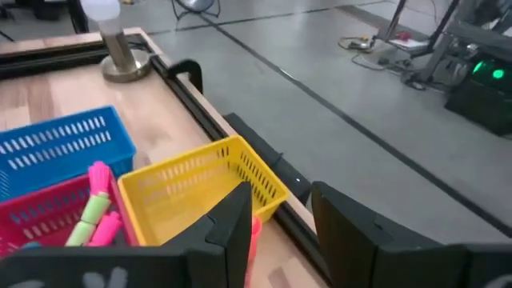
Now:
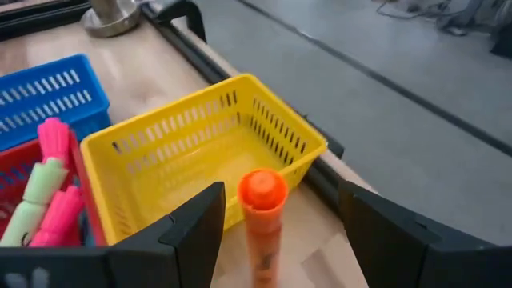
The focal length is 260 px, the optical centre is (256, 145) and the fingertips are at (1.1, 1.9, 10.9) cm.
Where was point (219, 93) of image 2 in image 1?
[216, 148]
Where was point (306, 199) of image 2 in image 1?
[274, 230]
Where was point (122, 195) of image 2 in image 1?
[142, 220]
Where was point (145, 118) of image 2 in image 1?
[162, 164]
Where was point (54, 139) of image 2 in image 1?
[100, 177]
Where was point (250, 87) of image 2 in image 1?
[239, 145]
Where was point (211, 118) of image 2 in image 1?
[209, 165]
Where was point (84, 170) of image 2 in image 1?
[122, 201]
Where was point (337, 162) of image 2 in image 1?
[299, 205]
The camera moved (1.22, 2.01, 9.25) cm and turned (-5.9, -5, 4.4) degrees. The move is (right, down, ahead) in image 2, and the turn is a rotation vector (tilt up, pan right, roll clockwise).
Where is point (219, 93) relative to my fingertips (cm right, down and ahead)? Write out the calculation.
Same point in image 1: (216, 148)
Lens distortion: small
Corrected for the turn = (216, 148) rotated by (5.9, 5, -4.4) degrees = (238, 123)
Parallax in y = 123 - 93 = 30 px
Pixels from centre = 123 - 145 = -22 px
Depth = (focal length * move down - pixels from centre * move ahead) / parallax = (260 * 2.01 - (-22) * 9.25) / 30 = (522.6 - (-203.5)) / 30 = 726.1 / 30 = 24.2 cm
Right of the camera = (x - centre x) * depth / focal length = (219 - 256) * 24.2 / 260 = -3.4 cm
Down from the camera = (y - centre y) * depth / focal length = (93 - 145) * 24.2 / 260 = -4.8 cm
From the fingertips = (right, down, depth) - fingertips = (-3.4, -4.8, 24.2) - (1.1, 1.9, 10.9) = (-4.5, -6.7, 13.3) cm
Would closing now pinch that exact spot? no
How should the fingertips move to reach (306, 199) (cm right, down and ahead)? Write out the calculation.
Same point in image 1: (274, 230)
Lens distortion: small
Corrected for the turn = (274, 230) rotated by (5.9, 5, -4.4) degrees = (302, 200)
Parallax in x = 302 - 306 = -4 px, too small to triangulate
Depth by eye ~ 22.2 cm
Right of the camera = (x - centre x) * depth / focal length = (306 - 256) * 22.2 / 260 = 4.3 cm
Down from the camera = (y - centre y) * depth / focal length = (199 - 145) * 22.2 / 260 = 4.6 cm
From the fingertips = (right, down, depth) - fingertips = (4.3, 4.6, 22.2) - (1.1, 1.9, 10.9) = (3.2, 2.7, 11.3) cm
Would closing now pinch that exact spot? no
